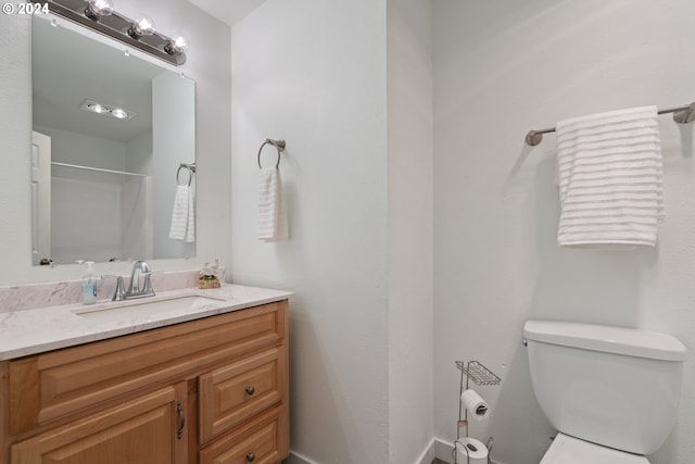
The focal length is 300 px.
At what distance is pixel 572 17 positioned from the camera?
128cm

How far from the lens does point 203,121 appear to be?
175 cm

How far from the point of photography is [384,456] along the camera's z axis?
120 cm

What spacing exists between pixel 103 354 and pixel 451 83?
1.81 metres

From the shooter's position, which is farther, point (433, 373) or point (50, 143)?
point (433, 373)

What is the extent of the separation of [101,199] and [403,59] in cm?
150

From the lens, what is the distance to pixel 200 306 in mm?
1142

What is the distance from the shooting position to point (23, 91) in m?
1.16

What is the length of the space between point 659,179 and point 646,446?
89cm

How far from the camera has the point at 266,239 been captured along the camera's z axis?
1.50m

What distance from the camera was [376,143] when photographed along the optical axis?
1.24 metres

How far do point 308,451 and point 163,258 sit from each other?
119 centimetres

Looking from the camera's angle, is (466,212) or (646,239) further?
(466,212)

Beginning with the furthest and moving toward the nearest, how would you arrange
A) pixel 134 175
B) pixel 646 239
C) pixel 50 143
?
1. pixel 134 175
2. pixel 50 143
3. pixel 646 239

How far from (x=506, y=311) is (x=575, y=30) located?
1247mm

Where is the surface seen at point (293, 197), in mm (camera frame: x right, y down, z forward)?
(-272, -176, 1531)

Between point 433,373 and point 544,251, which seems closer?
point 544,251

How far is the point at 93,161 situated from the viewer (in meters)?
1.36

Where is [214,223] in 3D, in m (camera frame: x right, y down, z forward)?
(-0.78, -0.05, 1.78)

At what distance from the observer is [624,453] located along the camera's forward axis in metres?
1.01

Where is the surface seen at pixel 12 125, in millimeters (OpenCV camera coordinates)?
(-1254, -398, 1131)

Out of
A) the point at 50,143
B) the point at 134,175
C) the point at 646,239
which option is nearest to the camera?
the point at 646,239

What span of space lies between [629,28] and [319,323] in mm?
1746
